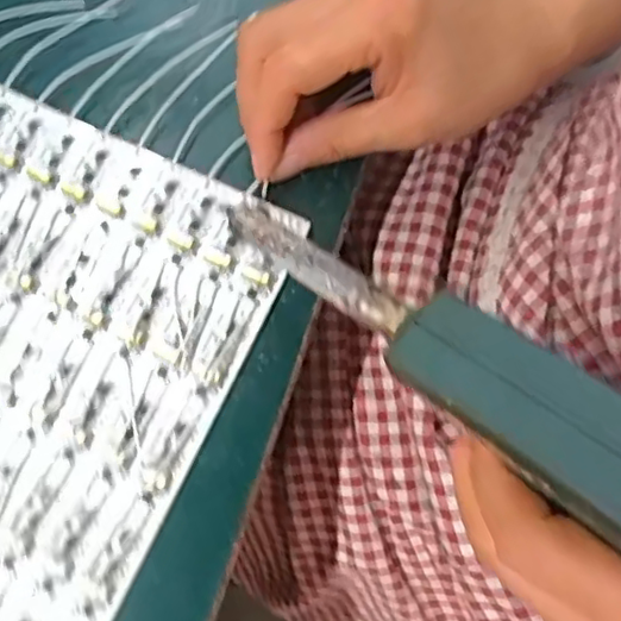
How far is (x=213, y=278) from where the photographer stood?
311 millimetres

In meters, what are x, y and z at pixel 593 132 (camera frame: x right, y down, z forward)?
(0.119, -0.077, 0.346)

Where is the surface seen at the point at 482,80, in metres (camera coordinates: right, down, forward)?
(0.064, -0.090, 0.303)

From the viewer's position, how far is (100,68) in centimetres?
33.6

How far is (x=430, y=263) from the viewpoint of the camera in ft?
1.187

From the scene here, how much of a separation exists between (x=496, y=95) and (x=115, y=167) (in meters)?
0.161

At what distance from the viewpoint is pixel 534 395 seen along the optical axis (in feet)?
0.614

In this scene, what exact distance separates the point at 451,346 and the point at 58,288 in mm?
177

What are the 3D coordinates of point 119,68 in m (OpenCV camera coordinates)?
(-0.091, -0.114, 0.337)

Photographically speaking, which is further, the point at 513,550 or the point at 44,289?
the point at 44,289

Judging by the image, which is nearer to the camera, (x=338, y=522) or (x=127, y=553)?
(x=127, y=553)

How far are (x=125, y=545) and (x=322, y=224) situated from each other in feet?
0.513

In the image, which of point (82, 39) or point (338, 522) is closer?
point (82, 39)

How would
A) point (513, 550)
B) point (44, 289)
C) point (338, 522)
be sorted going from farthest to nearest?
point (338, 522), point (44, 289), point (513, 550)

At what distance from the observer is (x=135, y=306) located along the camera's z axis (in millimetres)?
303

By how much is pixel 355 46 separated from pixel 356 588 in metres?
0.282

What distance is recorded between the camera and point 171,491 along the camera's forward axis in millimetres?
282

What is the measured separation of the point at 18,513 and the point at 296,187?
18.1 cm

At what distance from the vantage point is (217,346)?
300 mm

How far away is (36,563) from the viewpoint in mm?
269

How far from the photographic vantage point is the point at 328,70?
0.939ft

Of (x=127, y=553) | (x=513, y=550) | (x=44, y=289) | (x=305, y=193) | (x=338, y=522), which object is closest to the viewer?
(x=513, y=550)

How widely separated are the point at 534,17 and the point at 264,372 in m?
0.176
